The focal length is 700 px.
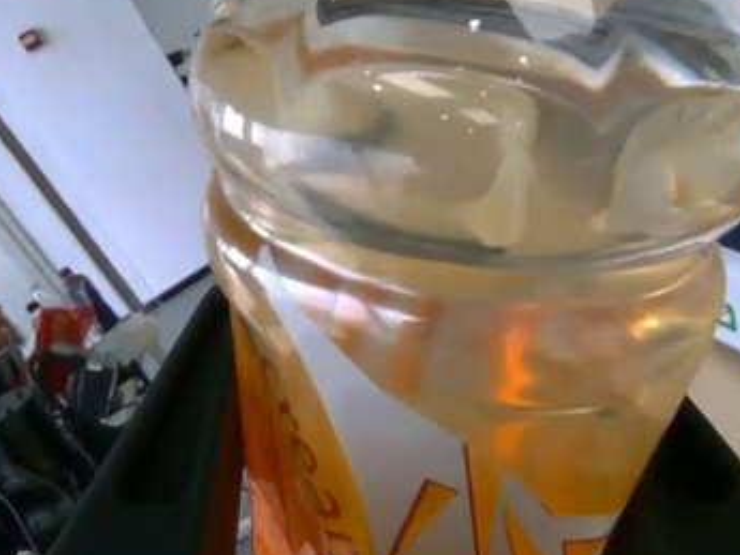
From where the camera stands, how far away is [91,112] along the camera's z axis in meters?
3.83

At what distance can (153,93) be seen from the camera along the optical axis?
12.723ft

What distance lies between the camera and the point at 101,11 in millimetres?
3723

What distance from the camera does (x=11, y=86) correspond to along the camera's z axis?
3.72 m

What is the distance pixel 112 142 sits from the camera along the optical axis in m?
3.89

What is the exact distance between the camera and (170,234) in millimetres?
4093
